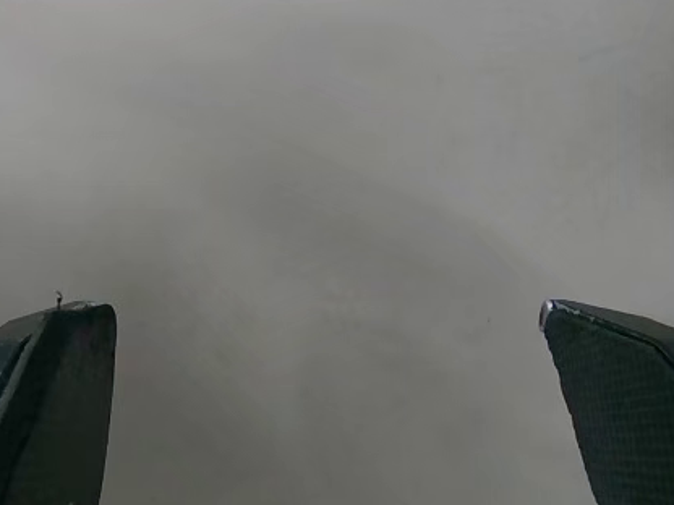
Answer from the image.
Q1. Would you say the surface at (277,309) or the surface at (598,334) is farther from the camera? Return JSON.
A1. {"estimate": "surface at (277,309)"}

Q2. how far the surface at (422,190) from the surface at (358,204)
Measure in meters. Return JSON.
A2. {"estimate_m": 0.017}

Q3. what is distance of the surface at (214,285) to the camera
Measure in meters. Return JSON.
A3. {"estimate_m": 0.151}

Q4. For this photo, is the surface at (582,450) or the surface at (358,204) closer to the camera? Return JSON.
A4. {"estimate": "surface at (582,450)"}

Q5. Guess how far the surface at (642,436) is from the lens. Measure in meters. Return JSON.
A5. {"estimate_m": 0.079}

Q6. Need depth of the surface at (422,190) from the camera. Measure in meters. Return JSON.
A6. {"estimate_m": 0.164}

